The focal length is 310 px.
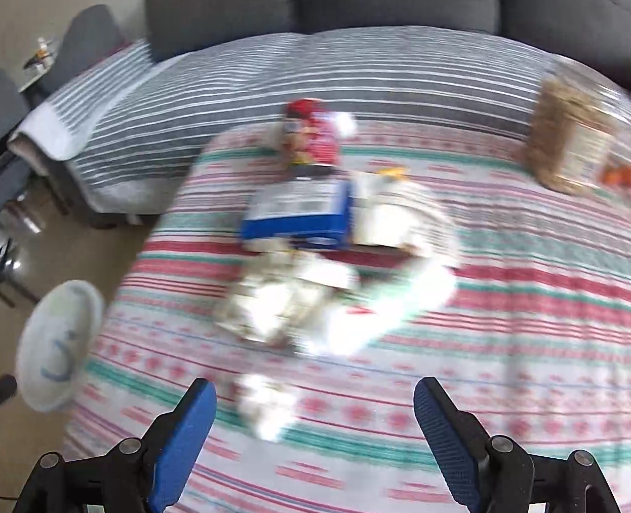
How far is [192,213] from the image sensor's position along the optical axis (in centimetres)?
34.1

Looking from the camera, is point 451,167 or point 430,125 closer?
point 451,167

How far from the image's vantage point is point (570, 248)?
0.750 feet

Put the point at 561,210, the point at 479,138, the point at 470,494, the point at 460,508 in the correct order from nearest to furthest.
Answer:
the point at 470,494
the point at 460,508
the point at 561,210
the point at 479,138

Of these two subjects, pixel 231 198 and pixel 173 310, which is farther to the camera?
pixel 231 198

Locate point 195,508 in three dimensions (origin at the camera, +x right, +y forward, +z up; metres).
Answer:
(-0.084, 0.149, -0.166)

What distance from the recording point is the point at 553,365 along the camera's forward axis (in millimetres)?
169

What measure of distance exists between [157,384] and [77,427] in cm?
10.7

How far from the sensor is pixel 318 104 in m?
0.309

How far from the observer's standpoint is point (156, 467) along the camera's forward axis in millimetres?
58

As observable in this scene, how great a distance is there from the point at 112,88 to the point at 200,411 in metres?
1.064

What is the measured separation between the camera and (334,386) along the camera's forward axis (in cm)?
19.7

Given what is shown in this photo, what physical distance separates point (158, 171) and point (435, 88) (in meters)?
0.553

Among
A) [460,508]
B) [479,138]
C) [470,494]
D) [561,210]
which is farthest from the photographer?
[479,138]

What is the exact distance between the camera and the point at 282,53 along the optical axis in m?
0.629

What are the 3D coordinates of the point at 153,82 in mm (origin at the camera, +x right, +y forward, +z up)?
(-418, 653, 476)

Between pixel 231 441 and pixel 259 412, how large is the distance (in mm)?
35

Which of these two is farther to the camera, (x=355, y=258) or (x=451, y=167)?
(x=451, y=167)

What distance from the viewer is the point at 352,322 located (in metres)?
0.189

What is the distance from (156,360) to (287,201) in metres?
0.175

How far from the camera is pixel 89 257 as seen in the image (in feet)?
2.846

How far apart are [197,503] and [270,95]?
517 mm

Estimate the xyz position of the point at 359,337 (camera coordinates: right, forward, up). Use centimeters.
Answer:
(2.8, 19.1, -5.0)
